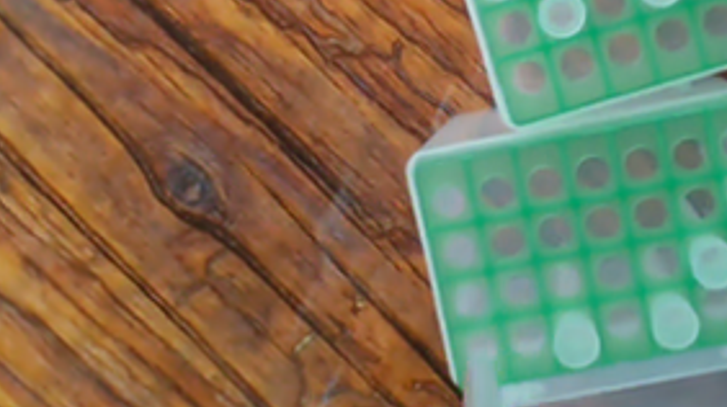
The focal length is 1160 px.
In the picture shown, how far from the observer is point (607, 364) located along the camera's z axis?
40.3 centimetres

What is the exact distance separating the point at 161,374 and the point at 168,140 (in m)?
0.110

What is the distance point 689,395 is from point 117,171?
0.910 ft

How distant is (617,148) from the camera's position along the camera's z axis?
39.0 centimetres

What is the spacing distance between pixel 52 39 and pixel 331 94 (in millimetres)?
128

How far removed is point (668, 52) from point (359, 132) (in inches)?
7.44

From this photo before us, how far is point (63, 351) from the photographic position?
0.571m

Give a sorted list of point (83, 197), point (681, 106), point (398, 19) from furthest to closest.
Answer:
point (83, 197) > point (398, 19) > point (681, 106)

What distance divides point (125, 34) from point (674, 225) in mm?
275

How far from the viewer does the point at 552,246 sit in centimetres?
39.8

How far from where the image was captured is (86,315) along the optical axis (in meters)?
0.566

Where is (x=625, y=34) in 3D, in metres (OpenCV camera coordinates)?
(0.087, -0.056, 0.377)

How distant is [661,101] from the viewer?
38.9 cm

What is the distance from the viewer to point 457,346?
0.409 m

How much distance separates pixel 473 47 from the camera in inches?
20.36

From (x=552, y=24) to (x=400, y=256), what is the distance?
0.616ft

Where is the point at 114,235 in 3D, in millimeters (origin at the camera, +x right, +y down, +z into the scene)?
(-113, 14, 558)

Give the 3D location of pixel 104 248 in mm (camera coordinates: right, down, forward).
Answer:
(-118, 20, 560)

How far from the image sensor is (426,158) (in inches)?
15.83

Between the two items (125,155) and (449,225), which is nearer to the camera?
(449,225)

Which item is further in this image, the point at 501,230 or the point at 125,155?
the point at 125,155

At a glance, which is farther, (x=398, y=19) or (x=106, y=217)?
(x=106, y=217)

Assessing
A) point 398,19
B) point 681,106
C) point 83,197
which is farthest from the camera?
point 83,197
